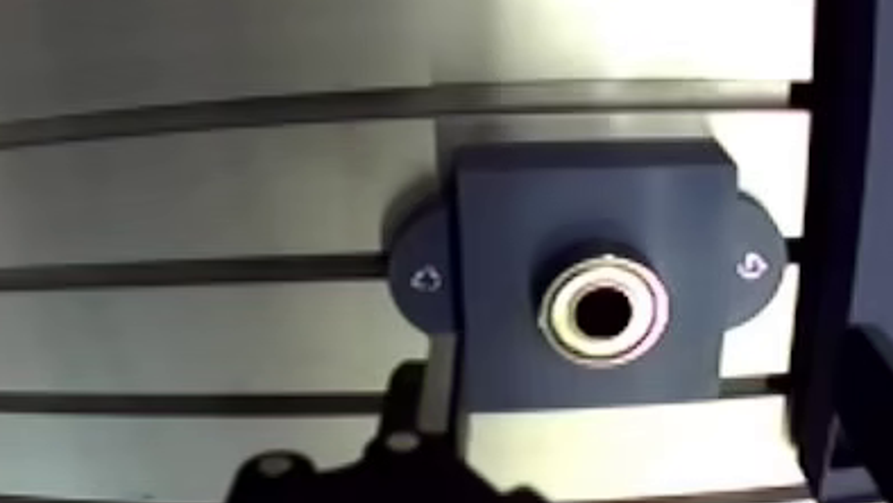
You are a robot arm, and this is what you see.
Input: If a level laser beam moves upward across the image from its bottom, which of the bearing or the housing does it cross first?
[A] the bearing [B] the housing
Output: [A] the bearing
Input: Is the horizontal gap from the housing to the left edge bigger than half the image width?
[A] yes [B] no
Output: [A] yes
